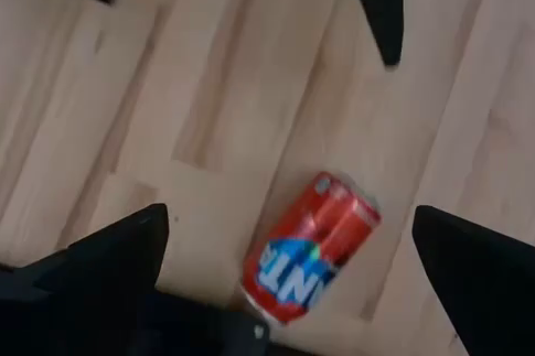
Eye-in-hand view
- Tell me how far into the scene the can seen at (328, 223) sits, measured from the camera. Answer in a sentence.
- The z-distance from the camera to the can seen at (328, 223) is 10.6 in.
- how long the can seen at (328, 223) in real life
Answer in a sentence.
- From one end to the other, the can seen at (328, 223) is roughly 4.7 in.
- Does the can seen at (328, 223) fit in 5 in of space side to side? (Y/N)
- Y
